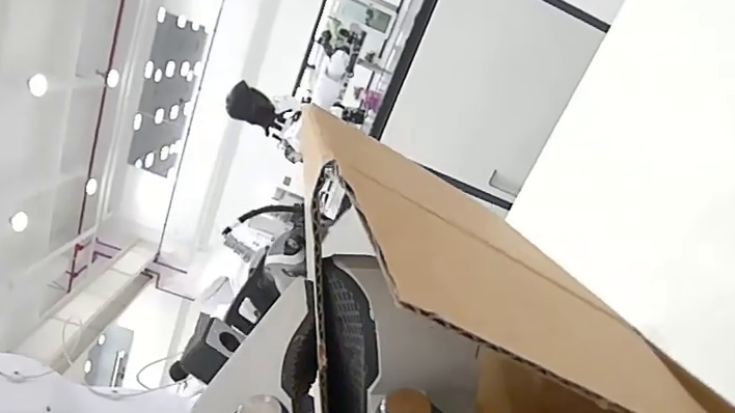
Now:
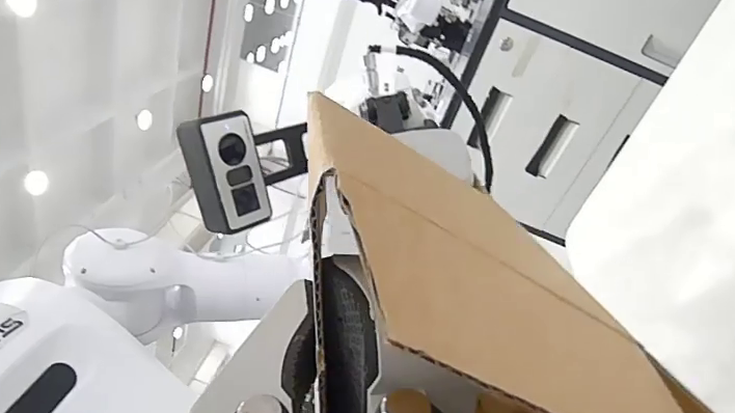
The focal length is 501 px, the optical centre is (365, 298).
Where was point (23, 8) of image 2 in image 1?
out of view
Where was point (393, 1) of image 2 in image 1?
[280, 125]
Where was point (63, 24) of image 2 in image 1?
out of view
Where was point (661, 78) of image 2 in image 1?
[507, 203]
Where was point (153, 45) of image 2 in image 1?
[32, 148]
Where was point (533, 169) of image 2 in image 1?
hidden
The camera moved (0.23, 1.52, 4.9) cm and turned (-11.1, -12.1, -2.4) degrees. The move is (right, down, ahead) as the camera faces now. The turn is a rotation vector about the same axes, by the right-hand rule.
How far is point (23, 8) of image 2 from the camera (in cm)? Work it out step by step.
Match in image 1: out of view, so can't triangulate
Depth by eye ≈ 373.4 cm
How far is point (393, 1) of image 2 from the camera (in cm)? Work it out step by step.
Match in image 1: (280, 125)
Lens distortion: too large to triangulate
Depth by eye ≈ 208.5 cm
